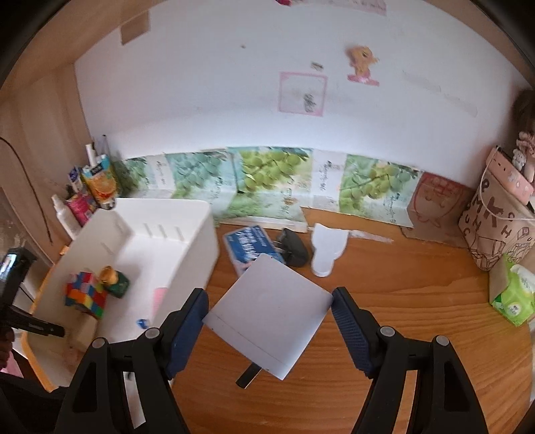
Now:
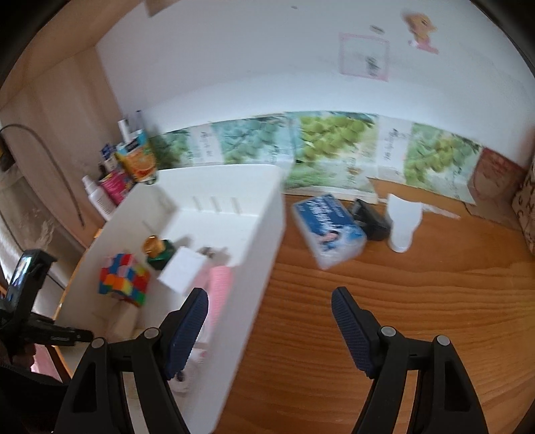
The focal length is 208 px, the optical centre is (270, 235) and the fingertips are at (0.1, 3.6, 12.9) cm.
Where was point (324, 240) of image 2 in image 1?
[245, 267]
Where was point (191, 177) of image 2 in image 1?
[142, 207]
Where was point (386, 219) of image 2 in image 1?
[310, 246]
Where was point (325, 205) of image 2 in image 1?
[252, 236]
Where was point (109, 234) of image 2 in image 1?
[74, 252]
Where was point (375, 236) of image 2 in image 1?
[293, 263]
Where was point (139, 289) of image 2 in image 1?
[98, 304]
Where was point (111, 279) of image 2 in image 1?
[75, 293]
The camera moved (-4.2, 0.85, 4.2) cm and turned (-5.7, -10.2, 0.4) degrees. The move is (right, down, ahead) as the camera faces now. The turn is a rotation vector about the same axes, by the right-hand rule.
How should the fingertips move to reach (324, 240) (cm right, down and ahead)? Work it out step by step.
Same point in image 1: (245, 267)
Lens distortion: small
With the camera's turn undone = (245, 267) rotated by (5.7, 10.2, -0.4) degrees = (282, 246)
Shift in x = 282 - 324 = -42 px
Pixels from centre = 282 - 270 = 12 px
Depth = (focal length * move right - pixels from centre * move ahead) / shift = (208 * (-4.2) - 12 * 4.2) / (-42) = (-873.6 - 50.4) / (-42) = -924 / (-42) = 22.0 cm
Right of the camera = (x - centre x) * depth / focal length = (324 - 270) * 22.0 / 208 = 5.7 cm
Down from the camera = (y - centre y) * depth / focal length = (240 - 235) * 22.0 / 208 = 0.5 cm
Offset = (right, down, depth) - fingertips = (5.7, 0.5, 22.0) - (0.1, 3.6, 12.9) = (5.6, -3.1, 9.1) cm
Would the fingertips close on that exact spot? no
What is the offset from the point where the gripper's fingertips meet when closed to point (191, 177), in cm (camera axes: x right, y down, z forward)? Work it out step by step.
Same point in image 1: (142, 207)
Lens distortion: large, but it mostly cancels out here
With the camera's turn undone = (142, 207) rotated by (5.7, 10.2, -0.4) degrees = (187, 190)
Shift in y = 190 - 177 = 13 px
Pixels from centre = 190 - 235 = -45 px
Depth = (focal length * move down - pixels from centre * move ahead) / shift = (208 * 0.85 - (-45) * 4.2) / 13 = (176.8 - (-189)) / 13 = 365.8 / 13 = 28.1 cm
Right of the camera ~ -11.7 cm
Down from the camera ~ -8.6 cm
Offset = (right, down, depth) - fingertips = (-11.7, -8.6, 28.1) - (0.1, 3.6, 12.9) = (-11.8, -12.2, 15.2) cm
Would the fingertips close on that exact spot? no
